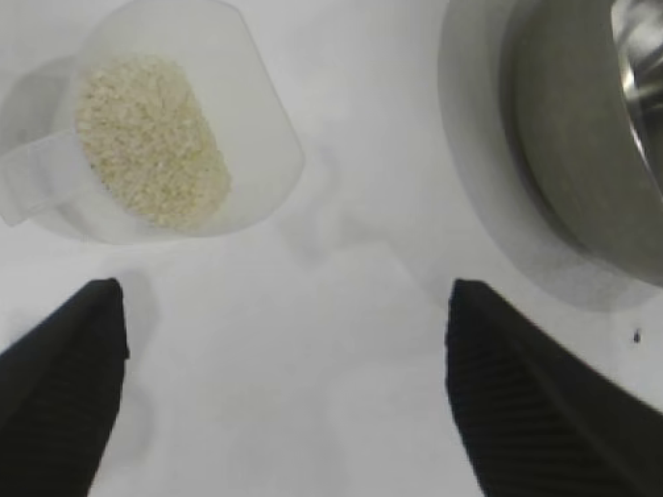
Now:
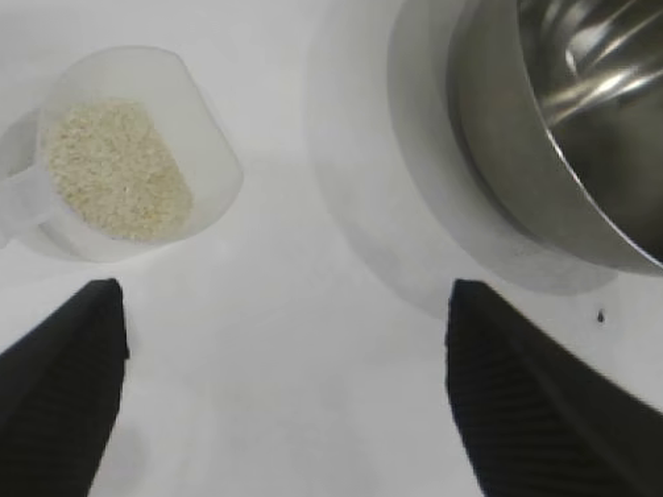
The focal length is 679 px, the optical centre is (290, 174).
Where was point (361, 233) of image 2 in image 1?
[400, 231]
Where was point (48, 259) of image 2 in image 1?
[57, 235]
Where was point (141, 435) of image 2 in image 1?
[149, 444]
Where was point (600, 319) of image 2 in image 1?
[636, 340]
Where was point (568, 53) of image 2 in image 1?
[625, 53]
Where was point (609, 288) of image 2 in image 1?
[648, 307]
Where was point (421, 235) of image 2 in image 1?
[462, 237]
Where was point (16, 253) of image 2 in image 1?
[21, 226]
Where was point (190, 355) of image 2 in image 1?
[208, 355]
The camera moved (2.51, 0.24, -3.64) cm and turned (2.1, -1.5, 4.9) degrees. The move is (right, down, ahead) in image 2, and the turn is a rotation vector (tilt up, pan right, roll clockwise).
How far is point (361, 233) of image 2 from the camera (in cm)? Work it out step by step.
Match in image 1: (400, 231)
Lens distortion: small
Without the rotation = (400, 231) rotated by (-2.1, 1.5, -4.9) degrees = (424, 246)
Parallax in x = 424 - 361 = 63 px
Pixels from centre = 424 - 290 = 134 px
Depth = (focal length * move right - pixels from centre * move ahead) / parallax = (679 * 2.51 - 134 * (-3.64)) / 63 = (1704.29 - (-487.76)) / 63 = 2192.05 / 63 = 34.8 cm
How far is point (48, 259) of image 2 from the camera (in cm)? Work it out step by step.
Match in image 1: (57, 235)
Lens distortion: small
Without the rotation = (57, 235) rotated by (-2.1, 1.5, -4.9) degrees = (83, 278)
Parallax in x = 83 - 48 = 35 px
Pixels from centre = 83 - 290 = -207 px
Depth = (focal length * move right - pixels from centre * move ahead) / parallax = (679 * 2.51 - (-207) * (-3.64)) / 35 = (1704.29 - 753.48) / 35 = 950.81 / 35 = 27.2 cm
